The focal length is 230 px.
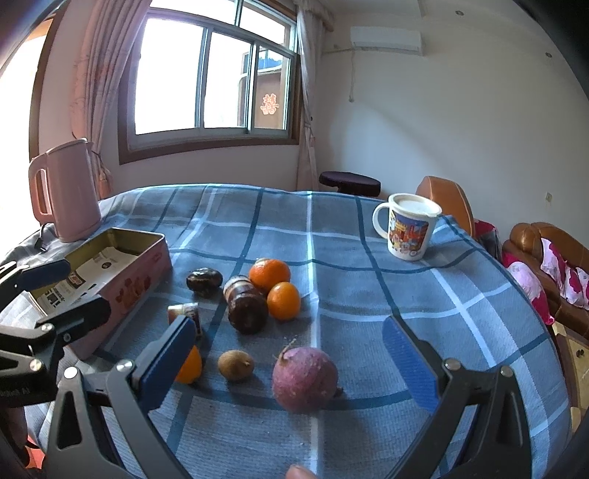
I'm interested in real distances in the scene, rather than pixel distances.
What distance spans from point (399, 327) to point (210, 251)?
30.5cm

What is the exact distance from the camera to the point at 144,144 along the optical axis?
1.041 m

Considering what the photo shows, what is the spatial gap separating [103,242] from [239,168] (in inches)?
63.16

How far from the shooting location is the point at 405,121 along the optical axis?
1836 millimetres

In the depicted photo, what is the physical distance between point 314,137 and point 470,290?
261.4cm

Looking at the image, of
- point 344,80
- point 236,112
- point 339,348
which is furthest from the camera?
point 344,80

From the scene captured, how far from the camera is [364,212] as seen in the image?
0.438m

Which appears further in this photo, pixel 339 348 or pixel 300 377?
pixel 339 348

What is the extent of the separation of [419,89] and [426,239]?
2.368m

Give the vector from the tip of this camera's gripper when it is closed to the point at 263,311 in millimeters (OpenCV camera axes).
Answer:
(-24, 20, 80)

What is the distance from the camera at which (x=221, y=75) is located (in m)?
1.311

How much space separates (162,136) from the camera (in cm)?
113.2

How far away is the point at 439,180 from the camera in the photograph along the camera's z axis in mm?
1157

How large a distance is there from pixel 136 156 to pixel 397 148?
235.2cm

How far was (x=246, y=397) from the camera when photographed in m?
0.150

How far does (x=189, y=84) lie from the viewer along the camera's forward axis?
114.1 cm

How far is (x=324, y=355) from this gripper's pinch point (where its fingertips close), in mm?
46

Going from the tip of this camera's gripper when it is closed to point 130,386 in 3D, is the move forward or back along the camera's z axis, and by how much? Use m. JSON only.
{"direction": "back", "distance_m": 0.077}

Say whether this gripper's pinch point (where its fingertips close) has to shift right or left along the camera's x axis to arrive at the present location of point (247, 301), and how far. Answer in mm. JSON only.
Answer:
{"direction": "left", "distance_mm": 38}

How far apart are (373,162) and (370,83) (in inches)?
36.89

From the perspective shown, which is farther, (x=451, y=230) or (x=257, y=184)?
(x=257, y=184)

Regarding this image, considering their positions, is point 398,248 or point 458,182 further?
point 458,182

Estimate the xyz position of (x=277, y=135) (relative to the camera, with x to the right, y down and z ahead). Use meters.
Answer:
(-0.100, -1.193, 2.077)

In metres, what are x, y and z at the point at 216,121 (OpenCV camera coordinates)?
(-0.556, -1.023, 1.482)

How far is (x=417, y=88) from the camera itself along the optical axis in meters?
1.584

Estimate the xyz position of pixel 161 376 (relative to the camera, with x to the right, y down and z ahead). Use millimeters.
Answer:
(-49, 49, 69)

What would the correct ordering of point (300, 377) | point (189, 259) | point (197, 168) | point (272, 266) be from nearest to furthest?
point (300, 377)
point (272, 266)
point (189, 259)
point (197, 168)
